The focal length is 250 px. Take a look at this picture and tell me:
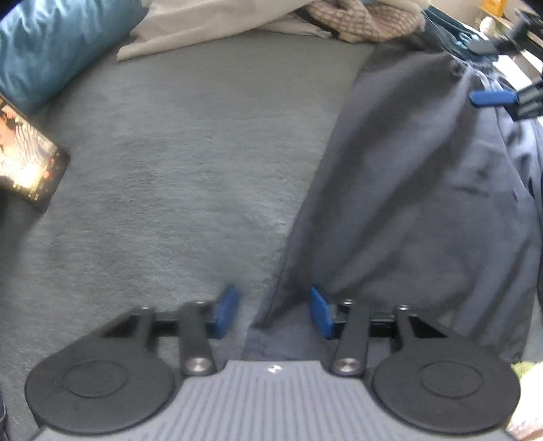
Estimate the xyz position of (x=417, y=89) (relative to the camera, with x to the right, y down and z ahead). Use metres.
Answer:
(0.174, -0.175, 0.232)

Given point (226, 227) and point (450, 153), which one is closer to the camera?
point (226, 227)

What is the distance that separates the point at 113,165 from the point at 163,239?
9.3 cm

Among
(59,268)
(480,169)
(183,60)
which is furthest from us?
(183,60)

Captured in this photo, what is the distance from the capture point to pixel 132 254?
0.518ft

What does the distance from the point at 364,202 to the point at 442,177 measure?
9.8 centimetres

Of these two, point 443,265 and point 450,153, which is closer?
point 443,265

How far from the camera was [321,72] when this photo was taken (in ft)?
0.812

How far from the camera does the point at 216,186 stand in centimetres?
18.0

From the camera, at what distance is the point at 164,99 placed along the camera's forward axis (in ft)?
0.730

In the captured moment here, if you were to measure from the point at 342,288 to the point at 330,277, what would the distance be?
0.011m

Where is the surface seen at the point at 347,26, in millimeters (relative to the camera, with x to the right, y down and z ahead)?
(114, -312, 275)

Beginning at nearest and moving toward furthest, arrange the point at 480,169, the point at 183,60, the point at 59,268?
1. the point at 59,268
2. the point at 480,169
3. the point at 183,60

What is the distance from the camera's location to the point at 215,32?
0.283 metres

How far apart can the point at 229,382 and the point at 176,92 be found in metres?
0.269

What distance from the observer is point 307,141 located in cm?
20.1

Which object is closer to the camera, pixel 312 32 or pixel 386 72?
pixel 386 72

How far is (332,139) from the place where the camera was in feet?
0.640

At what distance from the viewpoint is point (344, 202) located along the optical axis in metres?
0.179

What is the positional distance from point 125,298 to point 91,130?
19.0 cm

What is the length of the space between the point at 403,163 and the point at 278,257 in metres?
0.136

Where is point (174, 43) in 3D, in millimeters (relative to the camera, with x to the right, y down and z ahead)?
(-139, -280, 277)

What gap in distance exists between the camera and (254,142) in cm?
19.8
